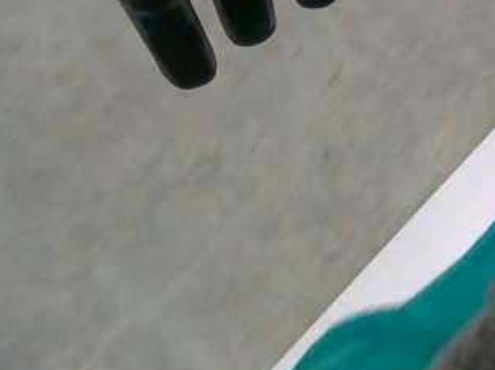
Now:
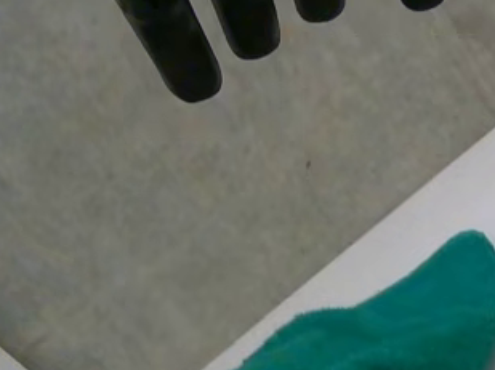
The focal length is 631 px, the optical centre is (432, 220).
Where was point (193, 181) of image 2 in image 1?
[195, 193]
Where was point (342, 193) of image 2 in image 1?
[368, 184]
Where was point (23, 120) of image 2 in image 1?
out of view
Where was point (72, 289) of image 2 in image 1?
[74, 335]
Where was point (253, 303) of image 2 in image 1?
[284, 326]
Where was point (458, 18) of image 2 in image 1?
out of view
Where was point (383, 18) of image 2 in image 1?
out of view
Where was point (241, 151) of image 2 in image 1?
[245, 150]
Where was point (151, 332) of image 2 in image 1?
out of view
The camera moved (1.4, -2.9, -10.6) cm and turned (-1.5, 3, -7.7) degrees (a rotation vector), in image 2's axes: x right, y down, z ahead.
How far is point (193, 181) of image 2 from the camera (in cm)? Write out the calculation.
In image 1: (195, 193)
Lens distortion: small
Without the rotation = (195, 193) rotated by (1.5, -3, 7.7) degrees = (163, 141)
Disparity in y = 141 - 181 = -40 px
Pixels from centre = 141 - 220 = -79 px
Depth = (focal length · move down - pixels from centre · move ahead) / disparity = (631 · (-2.9) - (-79) · (-10.6)) / (-40) = (-1829.9 - 837.4) / (-40) = -2667.3 / (-40) = 66.7 cm
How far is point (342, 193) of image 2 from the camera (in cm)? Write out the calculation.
In image 1: (368, 184)
Lens distortion: small
Without the rotation = (368, 184) rotated by (1.5, -3, 7.7) degrees = (341, 157)
Disparity in y = 157 - 193 = -36 px
Pixels from centre = 157 - 220 = -63 px
Depth = (focal length · move down - pixels from centre · move ahead) / disparity = (631 · (-2.9) - (-63) · (-10.6)) / (-36) = (-1829.9 - 667.8) / (-36) = -2497.7 / (-36) = 69.4 cm
